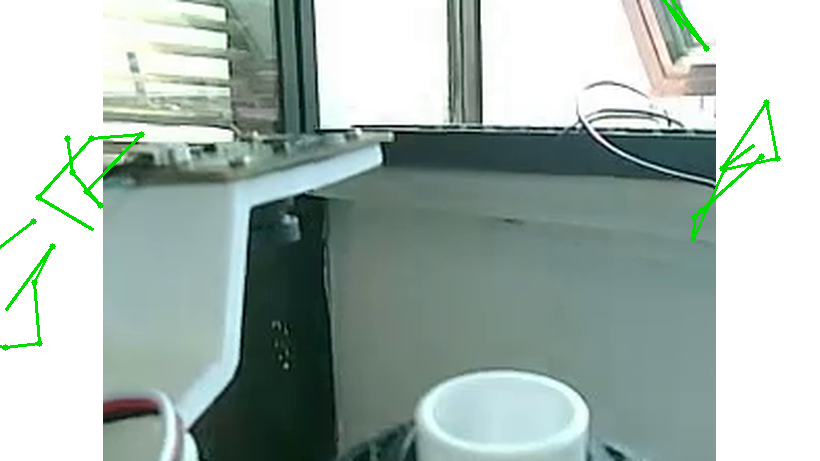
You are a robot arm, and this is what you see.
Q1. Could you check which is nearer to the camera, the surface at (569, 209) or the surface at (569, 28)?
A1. The surface at (569, 209).

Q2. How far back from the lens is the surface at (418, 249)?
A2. 0.694m.

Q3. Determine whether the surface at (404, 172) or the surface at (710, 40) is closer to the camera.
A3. The surface at (404, 172).

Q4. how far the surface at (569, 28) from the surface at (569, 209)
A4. 0.492m.

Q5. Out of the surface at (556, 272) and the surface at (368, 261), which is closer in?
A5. The surface at (556, 272).

